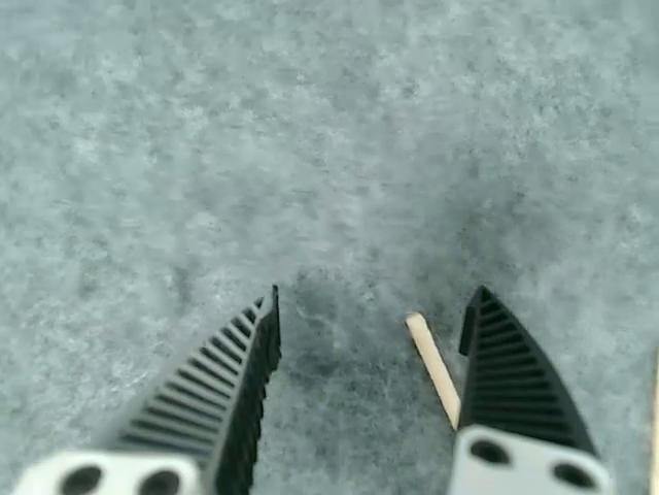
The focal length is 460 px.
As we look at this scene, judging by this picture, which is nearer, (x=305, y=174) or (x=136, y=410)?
(x=136, y=410)

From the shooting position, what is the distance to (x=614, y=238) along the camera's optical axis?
6.39 inches

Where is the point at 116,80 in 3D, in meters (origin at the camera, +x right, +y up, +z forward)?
(-0.061, 0.048, 0.134)

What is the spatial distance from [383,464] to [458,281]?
0.064 m

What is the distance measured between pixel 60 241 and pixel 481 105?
13.5 centimetres

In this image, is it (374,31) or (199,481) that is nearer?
(199,481)

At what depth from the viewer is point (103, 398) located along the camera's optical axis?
0.135m

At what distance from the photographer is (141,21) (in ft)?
0.443

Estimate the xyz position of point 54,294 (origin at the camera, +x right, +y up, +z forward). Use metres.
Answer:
(-0.078, -0.013, 0.132)

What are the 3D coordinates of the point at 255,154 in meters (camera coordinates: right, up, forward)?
(-0.022, 0.029, 0.141)

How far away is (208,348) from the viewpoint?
101mm

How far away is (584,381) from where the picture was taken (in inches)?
6.34

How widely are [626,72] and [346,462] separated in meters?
0.163

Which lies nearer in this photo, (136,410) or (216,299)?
(136,410)

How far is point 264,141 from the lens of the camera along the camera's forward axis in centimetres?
14.1

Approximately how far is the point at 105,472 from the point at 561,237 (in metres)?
0.148

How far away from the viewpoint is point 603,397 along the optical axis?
0.162m

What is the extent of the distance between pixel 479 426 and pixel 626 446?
12.2cm

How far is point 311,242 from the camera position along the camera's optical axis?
5.67 inches

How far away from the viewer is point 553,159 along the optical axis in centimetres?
15.7

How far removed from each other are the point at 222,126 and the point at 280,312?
0.193 ft
